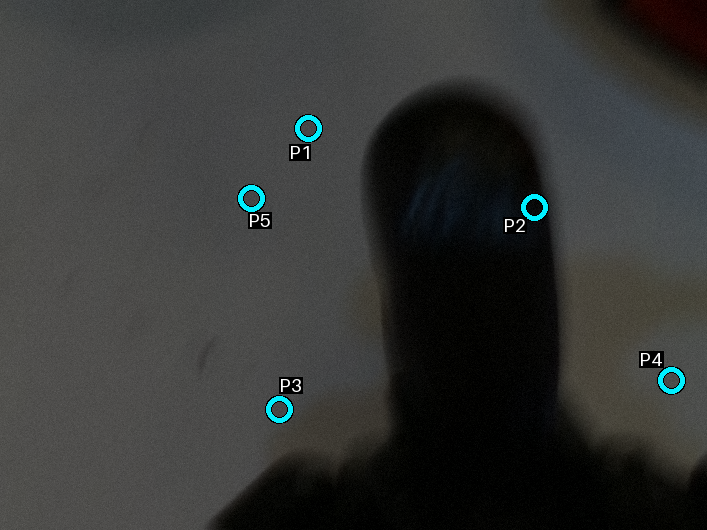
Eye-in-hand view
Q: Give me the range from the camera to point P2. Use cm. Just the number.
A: 15.0
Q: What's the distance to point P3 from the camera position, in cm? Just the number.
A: 29.7
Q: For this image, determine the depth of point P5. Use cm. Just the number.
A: 29.5
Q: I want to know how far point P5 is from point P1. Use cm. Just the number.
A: 3.2
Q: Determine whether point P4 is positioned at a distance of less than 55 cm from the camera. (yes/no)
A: yes
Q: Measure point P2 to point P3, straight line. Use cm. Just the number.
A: 17.0
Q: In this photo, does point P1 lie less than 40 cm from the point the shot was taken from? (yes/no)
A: yes
